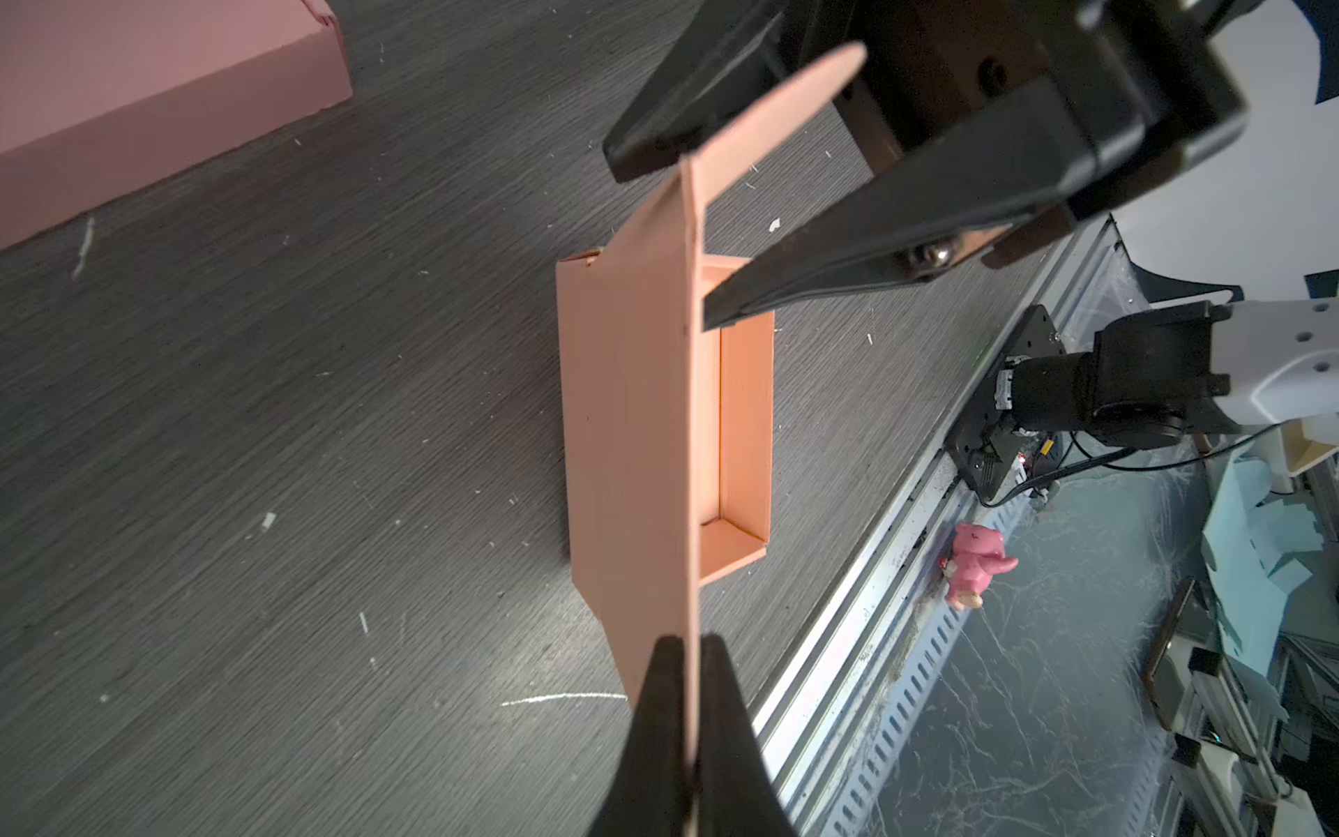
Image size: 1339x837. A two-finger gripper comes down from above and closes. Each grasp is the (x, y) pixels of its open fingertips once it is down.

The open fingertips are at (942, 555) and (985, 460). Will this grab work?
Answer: No

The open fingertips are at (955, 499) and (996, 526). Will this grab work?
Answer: No

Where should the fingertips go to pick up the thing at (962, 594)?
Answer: [[945, 612], [985, 509]]

